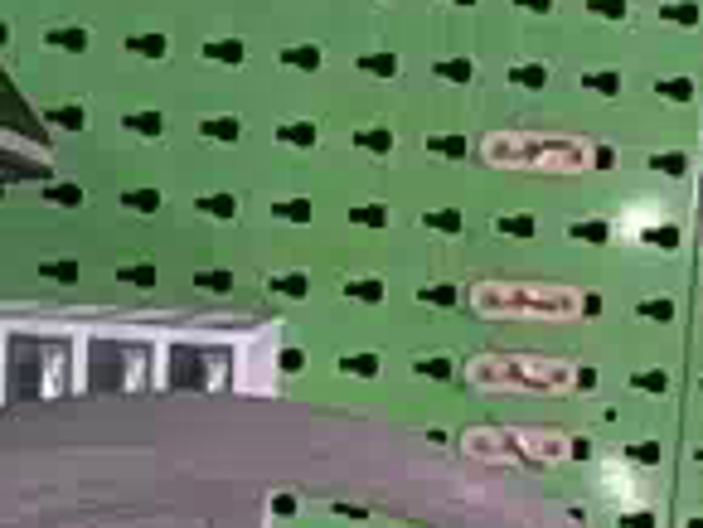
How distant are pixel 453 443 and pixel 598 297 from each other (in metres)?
0.147

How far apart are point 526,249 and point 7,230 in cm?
34.1

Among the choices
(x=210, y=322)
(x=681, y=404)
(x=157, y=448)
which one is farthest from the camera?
(x=681, y=404)

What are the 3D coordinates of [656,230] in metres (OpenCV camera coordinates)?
(0.218, -0.024, 0.729)

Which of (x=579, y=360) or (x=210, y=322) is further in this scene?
(x=579, y=360)

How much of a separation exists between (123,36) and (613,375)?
393 mm

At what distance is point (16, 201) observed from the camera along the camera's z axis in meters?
0.720

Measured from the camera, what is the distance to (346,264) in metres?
0.711

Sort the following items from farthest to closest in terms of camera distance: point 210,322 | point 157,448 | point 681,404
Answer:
1. point 681,404
2. point 210,322
3. point 157,448

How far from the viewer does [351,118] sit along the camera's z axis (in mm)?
710

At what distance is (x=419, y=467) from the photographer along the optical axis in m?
0.201

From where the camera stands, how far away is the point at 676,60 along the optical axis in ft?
2.296

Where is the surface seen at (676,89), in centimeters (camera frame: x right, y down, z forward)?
(22.8, -12.2, 72.2)

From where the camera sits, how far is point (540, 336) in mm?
705

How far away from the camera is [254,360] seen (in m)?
0.596

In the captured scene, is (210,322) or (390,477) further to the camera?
(210,322)

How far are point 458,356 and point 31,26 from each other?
1.141 ft

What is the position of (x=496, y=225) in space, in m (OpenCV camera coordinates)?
(0.100, -0.026, 0.707)

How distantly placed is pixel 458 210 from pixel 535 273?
68 millimetres

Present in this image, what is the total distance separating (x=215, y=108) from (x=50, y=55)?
0.358 ft

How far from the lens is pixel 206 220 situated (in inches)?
28.08

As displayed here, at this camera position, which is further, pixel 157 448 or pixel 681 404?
pixel 681 404

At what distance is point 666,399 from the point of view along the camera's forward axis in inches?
27.61
